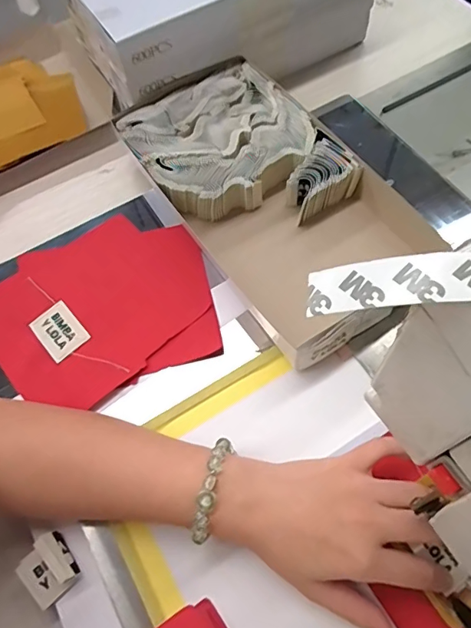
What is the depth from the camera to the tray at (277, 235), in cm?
44.0
